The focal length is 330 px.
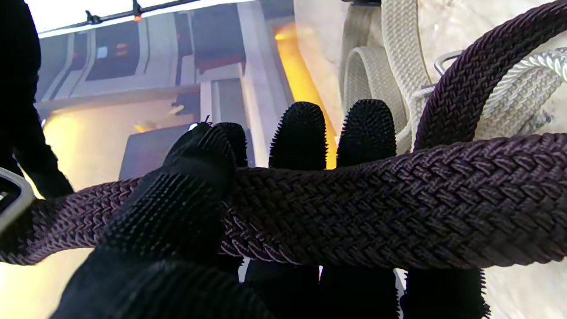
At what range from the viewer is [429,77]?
290 millimetres

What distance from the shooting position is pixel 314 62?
740 mm

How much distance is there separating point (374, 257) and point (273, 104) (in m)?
0.68

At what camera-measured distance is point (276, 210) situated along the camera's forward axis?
9.8 cm

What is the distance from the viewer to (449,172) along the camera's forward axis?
0.09 m

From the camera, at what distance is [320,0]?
23.35 inches

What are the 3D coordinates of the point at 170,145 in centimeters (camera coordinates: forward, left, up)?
(66.5, 22.7, 2.9)

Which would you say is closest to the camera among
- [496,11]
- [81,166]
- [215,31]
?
[496,11]

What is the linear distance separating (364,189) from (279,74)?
0.76m

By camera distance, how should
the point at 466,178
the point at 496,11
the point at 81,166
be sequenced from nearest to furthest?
the point at 466,178
the point at 496,11
the point at 81,166

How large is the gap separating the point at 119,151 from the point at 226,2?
1.972 feet

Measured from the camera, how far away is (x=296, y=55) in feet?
2.83

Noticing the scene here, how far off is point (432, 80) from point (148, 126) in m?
0.59

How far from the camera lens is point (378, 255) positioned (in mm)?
93

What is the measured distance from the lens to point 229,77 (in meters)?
0.82

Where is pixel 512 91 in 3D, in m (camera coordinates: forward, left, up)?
(0.172, -0.116, 0.035)

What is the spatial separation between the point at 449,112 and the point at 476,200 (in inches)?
1.56

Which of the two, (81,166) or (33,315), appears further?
(81,166)

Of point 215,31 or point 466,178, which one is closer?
point 466,178

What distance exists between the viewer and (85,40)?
961 millimetres

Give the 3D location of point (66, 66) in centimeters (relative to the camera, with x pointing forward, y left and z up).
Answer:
(88.8, 59.6, 25.4)
